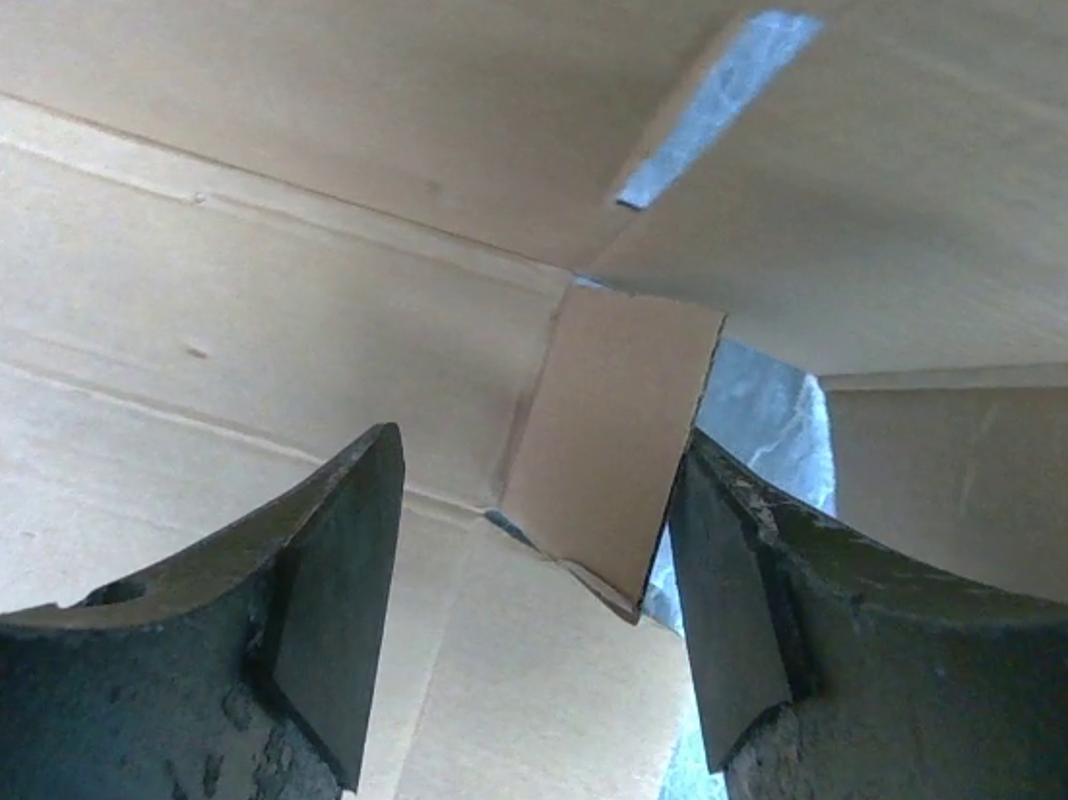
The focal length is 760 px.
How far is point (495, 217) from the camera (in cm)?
14.7
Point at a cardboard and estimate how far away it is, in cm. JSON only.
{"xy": [621, 388], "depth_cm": 14.2}
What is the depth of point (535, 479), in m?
0.160
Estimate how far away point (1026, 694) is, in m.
0.044
